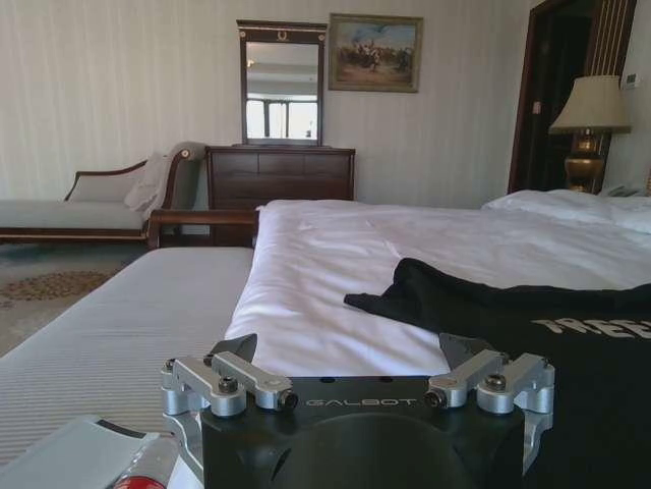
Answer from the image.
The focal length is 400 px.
Point (72,320) or point (598,102): which one is farther away from the camera?
Answer: point (598,102)
Could you estimate how far point (66,127) is from the camera, in metres? Digits only.
Answer: 3.39
Less than 4.7 m from the camera: is that where point (331,69) is? True or false?
Answer: True.
